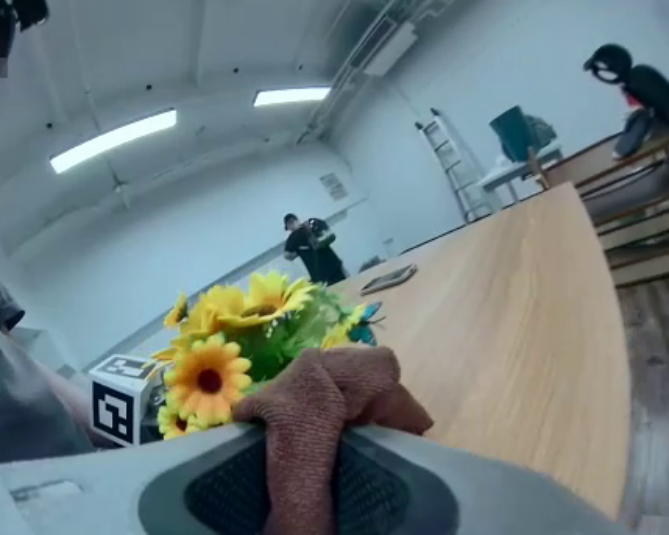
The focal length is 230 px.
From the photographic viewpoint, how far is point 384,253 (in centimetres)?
457.3

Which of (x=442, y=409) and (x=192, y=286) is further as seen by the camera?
(x=192, y=286)

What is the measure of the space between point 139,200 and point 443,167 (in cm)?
434.1

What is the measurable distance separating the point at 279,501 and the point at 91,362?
3482 mm

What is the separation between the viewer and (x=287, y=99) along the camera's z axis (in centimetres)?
256.9

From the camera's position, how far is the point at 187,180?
2985mm

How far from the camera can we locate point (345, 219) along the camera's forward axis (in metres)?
4.30

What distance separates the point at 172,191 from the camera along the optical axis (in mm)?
2829

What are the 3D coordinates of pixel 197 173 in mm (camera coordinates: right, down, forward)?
(-1982, -1446, 3079)

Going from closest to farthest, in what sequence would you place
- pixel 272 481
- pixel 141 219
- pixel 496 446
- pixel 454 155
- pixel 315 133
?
pixel 272 481, pixel 496 446, pixel 141 219, pixel 454 155, pixel 315 133

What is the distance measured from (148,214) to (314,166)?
9.464 ft

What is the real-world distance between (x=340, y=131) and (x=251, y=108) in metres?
1.95

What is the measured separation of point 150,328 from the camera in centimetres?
231.7

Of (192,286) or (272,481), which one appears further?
(192,286)

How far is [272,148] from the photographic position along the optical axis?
3.85 metres

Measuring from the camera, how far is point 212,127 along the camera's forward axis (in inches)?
107.36

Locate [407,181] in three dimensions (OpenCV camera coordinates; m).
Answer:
(1.256, -1.471, 3.958)

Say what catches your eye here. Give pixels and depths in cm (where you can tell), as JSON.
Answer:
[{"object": "sunflowers", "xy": [248, 334]}, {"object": "cloth", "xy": [326, 400], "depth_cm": 8.3}]
